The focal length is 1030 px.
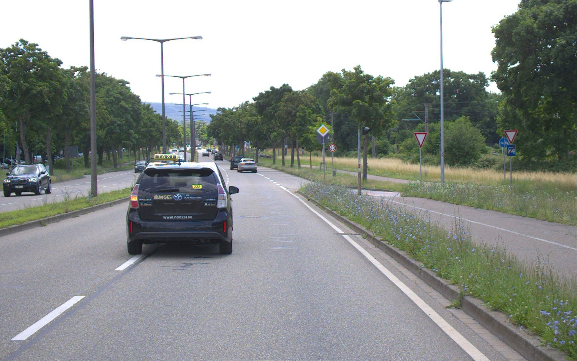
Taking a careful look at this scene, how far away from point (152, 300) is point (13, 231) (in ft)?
35.4

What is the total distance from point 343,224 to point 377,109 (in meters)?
44.2

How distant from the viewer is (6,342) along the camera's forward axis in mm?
8830

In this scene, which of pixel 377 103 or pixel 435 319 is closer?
pixel 435 319

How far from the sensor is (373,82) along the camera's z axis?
232 feet

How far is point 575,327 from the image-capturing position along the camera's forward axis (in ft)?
23.9

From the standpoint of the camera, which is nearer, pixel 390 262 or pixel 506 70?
pixel 390 262

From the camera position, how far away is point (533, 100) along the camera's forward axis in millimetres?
53200

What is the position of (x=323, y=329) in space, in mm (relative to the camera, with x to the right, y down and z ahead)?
(345, 1428, 9727)

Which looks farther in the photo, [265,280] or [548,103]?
[548,103]

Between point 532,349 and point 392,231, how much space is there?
38.0 ft

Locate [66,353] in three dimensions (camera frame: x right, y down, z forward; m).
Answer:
(-1.79, 1.43, 8.36)

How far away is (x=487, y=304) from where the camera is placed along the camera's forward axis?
34.0ft

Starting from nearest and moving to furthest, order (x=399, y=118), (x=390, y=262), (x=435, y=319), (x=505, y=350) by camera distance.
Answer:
1. (x=505, y=350)
2. (x=435, y=319)
3. (x=390, y=262)
4. (x=399, y=118)

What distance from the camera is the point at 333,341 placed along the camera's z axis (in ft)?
29.1

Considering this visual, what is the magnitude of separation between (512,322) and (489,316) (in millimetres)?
583

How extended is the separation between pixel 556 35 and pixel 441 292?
39.1m

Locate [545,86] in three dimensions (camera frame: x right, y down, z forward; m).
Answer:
(12.45, -4.29, 49.42)

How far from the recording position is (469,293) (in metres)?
11.1

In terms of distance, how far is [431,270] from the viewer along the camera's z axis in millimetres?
13743

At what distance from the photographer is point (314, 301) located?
11.6m

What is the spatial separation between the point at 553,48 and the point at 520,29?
1.80 metres

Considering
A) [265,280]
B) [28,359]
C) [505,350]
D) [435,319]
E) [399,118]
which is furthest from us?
[399,118]
